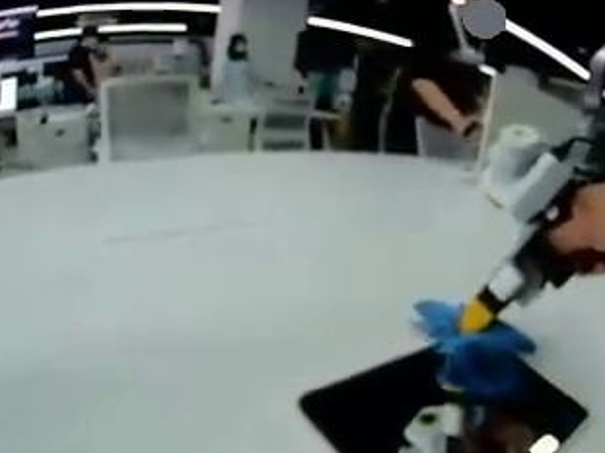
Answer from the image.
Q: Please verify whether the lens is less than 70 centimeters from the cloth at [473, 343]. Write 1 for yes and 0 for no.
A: 1
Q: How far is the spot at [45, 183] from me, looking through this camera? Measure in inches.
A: Approximately 34.6 inches
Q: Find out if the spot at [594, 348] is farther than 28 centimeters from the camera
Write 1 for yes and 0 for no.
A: 1
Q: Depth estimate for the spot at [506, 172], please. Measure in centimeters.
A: Approximately 31.7 centimeters
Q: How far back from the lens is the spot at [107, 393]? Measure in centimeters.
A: Approximately 27.6 centimeters
